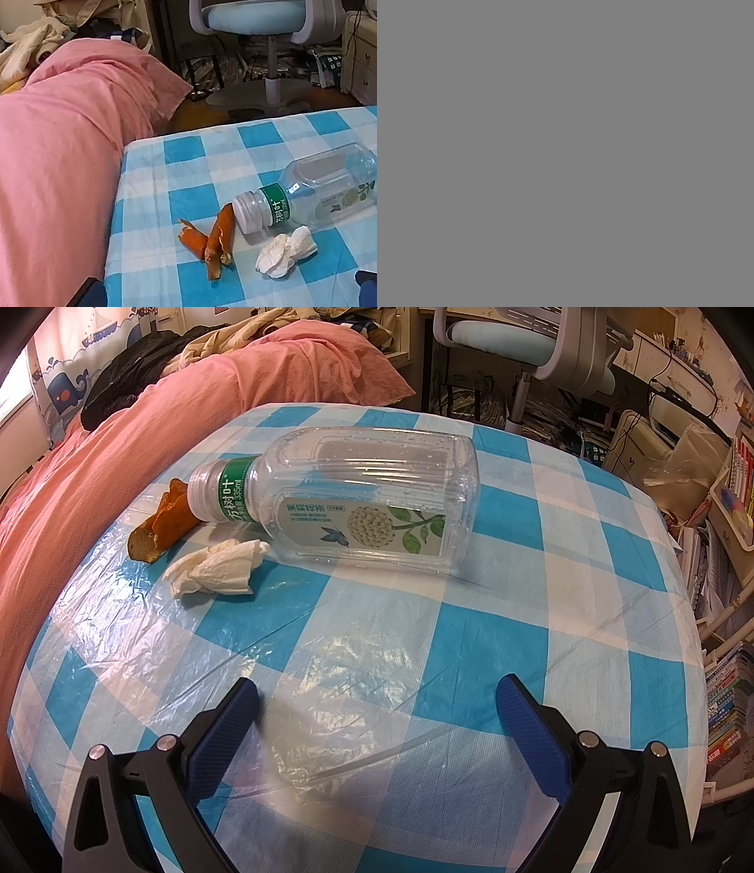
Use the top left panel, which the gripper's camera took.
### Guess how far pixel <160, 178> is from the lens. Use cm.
39.7 centimetres

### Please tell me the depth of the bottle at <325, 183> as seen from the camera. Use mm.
274 millimetres

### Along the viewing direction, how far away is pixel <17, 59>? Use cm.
71.1 centimetres

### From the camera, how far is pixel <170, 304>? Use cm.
25.2 centimetres

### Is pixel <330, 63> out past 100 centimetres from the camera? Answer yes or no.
yes

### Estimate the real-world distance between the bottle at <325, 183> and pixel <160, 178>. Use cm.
20.5 centimetres

